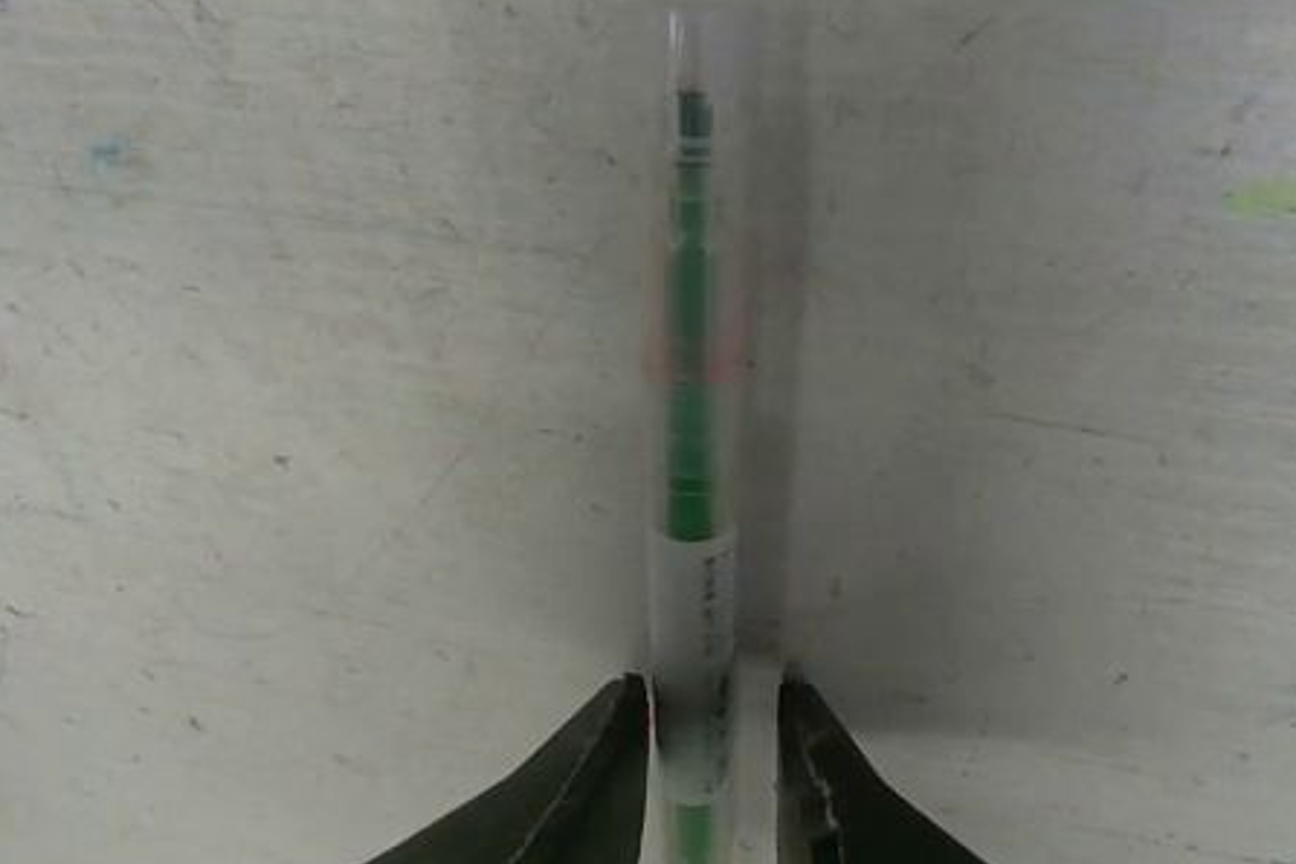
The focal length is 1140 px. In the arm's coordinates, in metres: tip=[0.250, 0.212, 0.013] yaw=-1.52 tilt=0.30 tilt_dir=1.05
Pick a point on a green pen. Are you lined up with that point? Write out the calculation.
Green pen: at (688, 363)
Going straight down, the gripper lands at: (709, 711)
Gap right in the image ≈ 0.000 m
Gap up in the image ≈ 0.053 m
Image right, in the arm's axes = (cos(yaw), sin(yaw)) = (cos(-1.52), sin(-1.52)) = (0.051, -0.999)
Image up, in the arm's axes = (-sin(yaw), cos(yaw)) = (0.999, 0.051)
Move = gap right · image right + gap up · image up = 0.000 · (0.051, -0.999) + 0.053 · (0.999, 0.051) = (0.053, 0.003) m
Goal = tip + move = (0.250, 0.212) + (0.053, 0.003) = (0.303, 0.215) m
Distance to move = √(0.053² + 0.003²) = 0.053 m
Lined up (within 0.02 m)? 0.053 ≥ 0.02, so no
